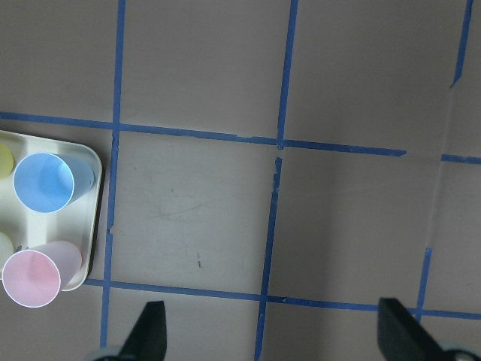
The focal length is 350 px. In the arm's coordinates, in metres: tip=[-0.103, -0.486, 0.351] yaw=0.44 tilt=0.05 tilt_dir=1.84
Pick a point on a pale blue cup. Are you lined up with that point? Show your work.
Pale blue cup: pixel (49, 180)
Where the gripper would land: (251, 203)
Offset right in the picture ≈ -0.283 m
Offset up in the picture ≈ 0.043 m
Picture right, in the arm's axes = (cos(yaw), sin(yaw)) = (cos(0.44), sin(0.44)) = (0.905, 0.426)
Picture up, in the arm's axes = (-sin(yaw), cos(yaw)) = (-0.426, 0.905)
Move = offset right × picture right + offset up × picture up = -0.283 × (0.905, 0.426) + 0.043 × (-0.426, 0.905) = (-0.274, -0.082) m
Target = tip + move = (-0.103, -0.486) + (-0.274, -0.082) = (-0.377, -0.568) m
Length of the move = √((-0.274)² + (-0.082)²) = 0.286 m
Lined up (within 0.02 m)? 0.286 ≥ 0.02, so no
